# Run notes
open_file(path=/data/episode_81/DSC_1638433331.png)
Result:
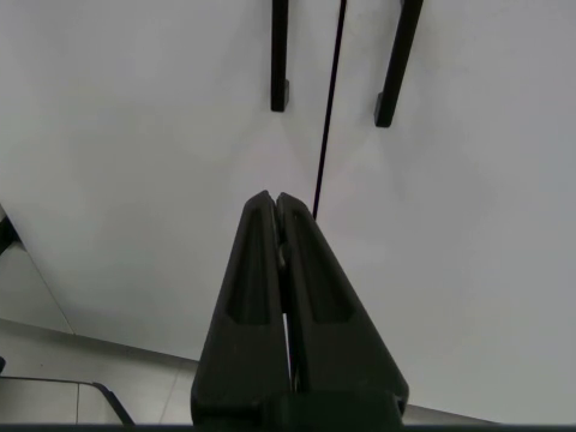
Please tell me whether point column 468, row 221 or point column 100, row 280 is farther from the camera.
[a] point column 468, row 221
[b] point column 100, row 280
b
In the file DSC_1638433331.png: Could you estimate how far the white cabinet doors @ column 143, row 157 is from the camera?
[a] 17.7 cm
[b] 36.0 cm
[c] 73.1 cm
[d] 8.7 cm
b
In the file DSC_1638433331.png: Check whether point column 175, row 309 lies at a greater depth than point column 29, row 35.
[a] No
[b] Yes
b
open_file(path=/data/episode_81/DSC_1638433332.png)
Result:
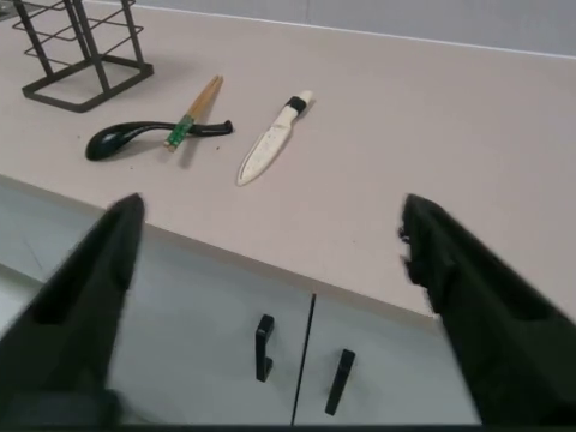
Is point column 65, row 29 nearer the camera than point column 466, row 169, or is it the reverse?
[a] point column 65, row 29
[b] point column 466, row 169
b
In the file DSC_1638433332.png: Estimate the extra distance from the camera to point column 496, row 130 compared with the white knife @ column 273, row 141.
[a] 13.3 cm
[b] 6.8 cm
b
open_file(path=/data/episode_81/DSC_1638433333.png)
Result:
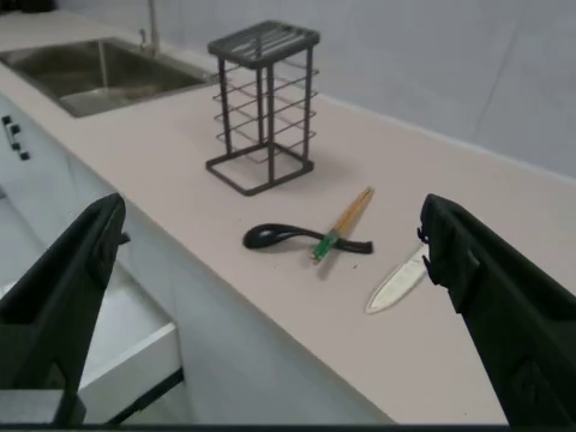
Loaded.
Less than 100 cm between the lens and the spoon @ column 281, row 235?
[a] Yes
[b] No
a
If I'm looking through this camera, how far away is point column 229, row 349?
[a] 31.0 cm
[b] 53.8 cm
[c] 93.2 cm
b
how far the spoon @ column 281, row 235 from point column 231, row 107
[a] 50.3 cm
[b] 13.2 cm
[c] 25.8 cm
a
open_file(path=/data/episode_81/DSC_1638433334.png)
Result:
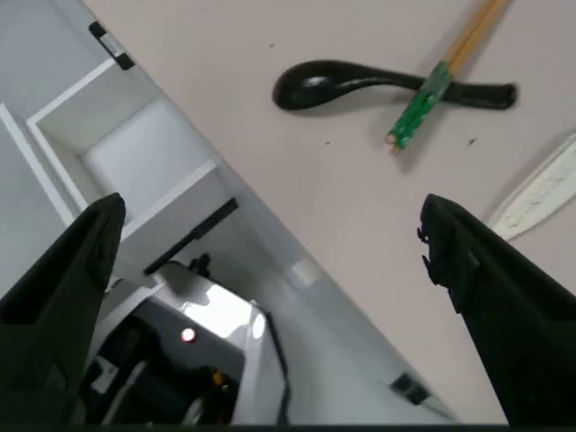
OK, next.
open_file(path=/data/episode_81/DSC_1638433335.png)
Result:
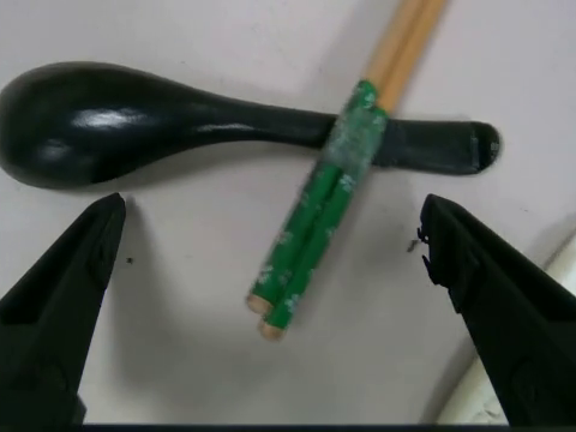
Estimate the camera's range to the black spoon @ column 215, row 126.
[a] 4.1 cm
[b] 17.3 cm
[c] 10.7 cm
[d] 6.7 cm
c
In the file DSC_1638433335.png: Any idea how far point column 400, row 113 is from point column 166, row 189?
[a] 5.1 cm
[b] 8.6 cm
b
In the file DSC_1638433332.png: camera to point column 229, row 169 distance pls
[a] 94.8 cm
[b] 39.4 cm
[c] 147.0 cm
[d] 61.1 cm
b
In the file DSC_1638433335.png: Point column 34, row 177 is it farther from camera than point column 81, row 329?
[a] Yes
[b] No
a
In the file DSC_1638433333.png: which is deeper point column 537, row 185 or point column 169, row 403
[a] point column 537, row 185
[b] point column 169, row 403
b
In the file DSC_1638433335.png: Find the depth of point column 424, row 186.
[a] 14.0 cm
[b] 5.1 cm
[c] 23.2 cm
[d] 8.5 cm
a
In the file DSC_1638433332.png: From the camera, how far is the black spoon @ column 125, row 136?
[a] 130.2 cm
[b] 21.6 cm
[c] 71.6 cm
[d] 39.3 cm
d
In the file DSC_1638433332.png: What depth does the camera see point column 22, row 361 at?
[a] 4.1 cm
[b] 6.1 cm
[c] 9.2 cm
b
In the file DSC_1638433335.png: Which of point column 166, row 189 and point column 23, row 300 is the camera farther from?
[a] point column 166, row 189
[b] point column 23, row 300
a
